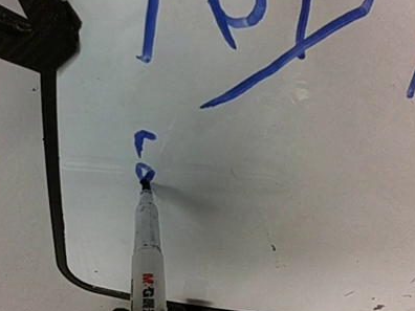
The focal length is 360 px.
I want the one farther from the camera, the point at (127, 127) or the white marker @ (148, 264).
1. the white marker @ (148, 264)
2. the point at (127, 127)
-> 2
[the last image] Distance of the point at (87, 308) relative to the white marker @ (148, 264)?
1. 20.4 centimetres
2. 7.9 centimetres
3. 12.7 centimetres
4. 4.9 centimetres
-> 3
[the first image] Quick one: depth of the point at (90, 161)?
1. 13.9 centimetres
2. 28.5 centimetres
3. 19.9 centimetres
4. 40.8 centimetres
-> 1
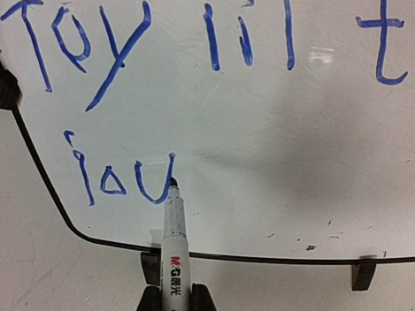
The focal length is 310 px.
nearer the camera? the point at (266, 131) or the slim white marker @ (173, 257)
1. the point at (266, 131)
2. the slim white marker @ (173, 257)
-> 2
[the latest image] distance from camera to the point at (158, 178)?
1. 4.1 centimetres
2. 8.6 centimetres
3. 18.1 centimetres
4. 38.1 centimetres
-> 3
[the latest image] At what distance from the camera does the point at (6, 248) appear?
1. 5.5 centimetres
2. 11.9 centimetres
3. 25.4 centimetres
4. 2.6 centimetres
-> 3
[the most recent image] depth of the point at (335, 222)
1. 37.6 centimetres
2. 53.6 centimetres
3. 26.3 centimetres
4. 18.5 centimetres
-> 4
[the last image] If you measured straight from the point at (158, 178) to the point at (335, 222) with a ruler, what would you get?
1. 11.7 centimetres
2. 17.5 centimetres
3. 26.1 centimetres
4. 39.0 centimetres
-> 1
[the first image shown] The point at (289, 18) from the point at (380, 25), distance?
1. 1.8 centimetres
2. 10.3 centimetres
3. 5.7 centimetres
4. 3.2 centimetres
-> 4
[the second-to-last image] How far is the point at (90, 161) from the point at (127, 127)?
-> 2.3 centimetres
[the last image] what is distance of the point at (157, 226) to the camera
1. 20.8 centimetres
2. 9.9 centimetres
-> 1
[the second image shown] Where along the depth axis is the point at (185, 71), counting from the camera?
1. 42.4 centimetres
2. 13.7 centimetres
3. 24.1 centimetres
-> 2
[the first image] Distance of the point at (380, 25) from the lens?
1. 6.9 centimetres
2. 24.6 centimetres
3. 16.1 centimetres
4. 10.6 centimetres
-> 4
